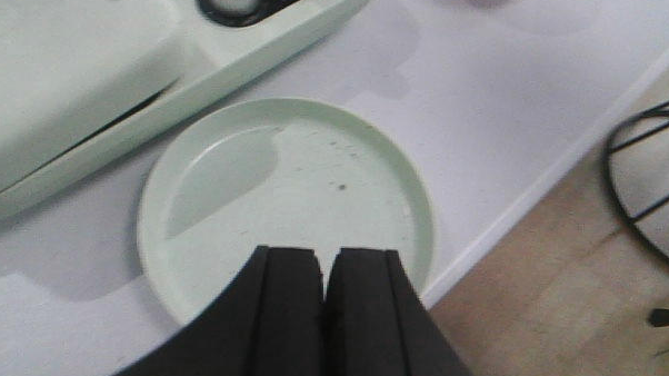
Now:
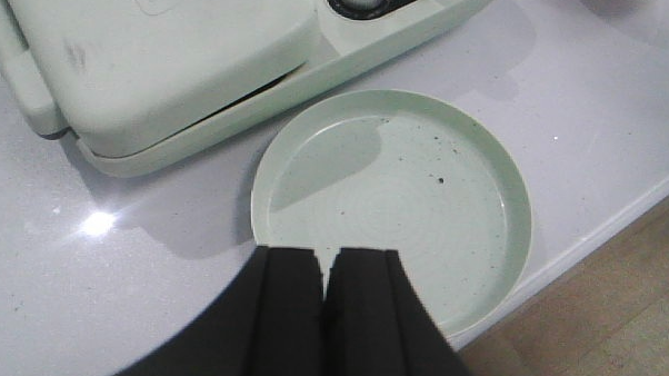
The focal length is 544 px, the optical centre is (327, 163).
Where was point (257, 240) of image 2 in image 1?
[152, 273]
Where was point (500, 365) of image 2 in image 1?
hidden
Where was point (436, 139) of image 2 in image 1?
[333, 145]
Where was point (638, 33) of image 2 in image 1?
[515, 20]
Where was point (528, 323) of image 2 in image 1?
[454, 303]
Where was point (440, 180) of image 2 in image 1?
[342, 187]
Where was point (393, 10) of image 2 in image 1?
[271, 15]
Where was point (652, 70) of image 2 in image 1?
[531, 54]
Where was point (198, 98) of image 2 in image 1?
[59, 130]
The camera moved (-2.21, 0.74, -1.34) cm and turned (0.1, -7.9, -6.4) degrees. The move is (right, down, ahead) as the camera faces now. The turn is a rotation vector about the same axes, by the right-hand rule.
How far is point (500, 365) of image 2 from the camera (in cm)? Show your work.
In image 1: hidden, so can't triangulate
Estimated depth ≈ 105.5 cm
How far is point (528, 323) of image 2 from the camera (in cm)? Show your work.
In image 1: (454, 303)
Lens distortion: small
Corrected for the turn = (454, 303) rotated by (-0.1, 7.9, 6.4) degrees = (519, 328)
Shift in x = 519 - 528 = -9 px, too small to triangulate
Estimated depth ≈ 109.4 cm
